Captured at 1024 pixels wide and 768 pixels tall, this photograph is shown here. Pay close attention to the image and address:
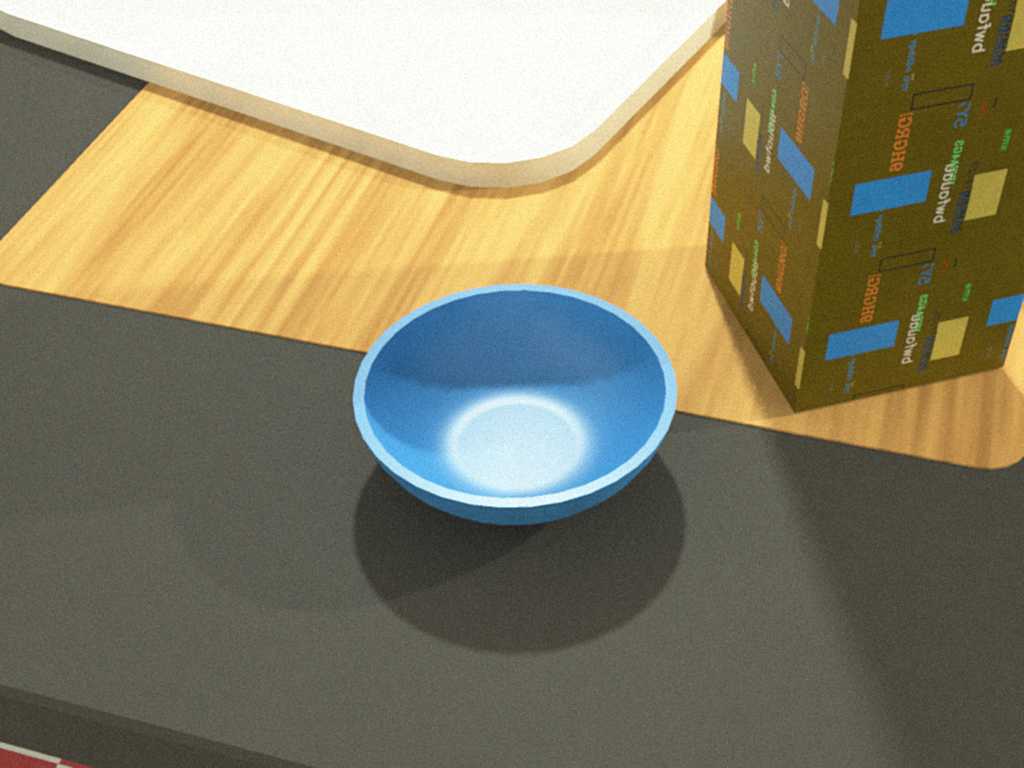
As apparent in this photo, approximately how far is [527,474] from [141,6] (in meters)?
0.331

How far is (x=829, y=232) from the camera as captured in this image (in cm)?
36.0

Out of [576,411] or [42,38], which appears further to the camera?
[42,38]

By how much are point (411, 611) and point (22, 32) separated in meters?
0.358

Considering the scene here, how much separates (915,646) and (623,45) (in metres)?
0.304

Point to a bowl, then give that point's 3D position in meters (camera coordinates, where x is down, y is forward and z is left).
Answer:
(515, 402), at (0.006, 0.408, -0.001)

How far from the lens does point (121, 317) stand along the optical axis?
450 mm

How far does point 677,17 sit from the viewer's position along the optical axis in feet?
1.894

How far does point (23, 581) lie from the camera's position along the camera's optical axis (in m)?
0.370

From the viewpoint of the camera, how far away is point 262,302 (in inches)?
17.79

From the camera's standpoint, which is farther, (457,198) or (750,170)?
(457,198)

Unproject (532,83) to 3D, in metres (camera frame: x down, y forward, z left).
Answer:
(-0.119, 0.542, -0.008)

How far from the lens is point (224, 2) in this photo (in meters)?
0.599

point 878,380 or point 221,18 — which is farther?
point 221,18

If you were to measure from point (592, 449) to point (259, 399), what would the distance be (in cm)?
10.5

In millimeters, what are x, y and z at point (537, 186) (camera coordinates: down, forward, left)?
(-72, 496, -9)

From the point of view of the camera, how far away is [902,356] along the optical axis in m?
0.402

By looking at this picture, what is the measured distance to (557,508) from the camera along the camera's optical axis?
1.147 ft
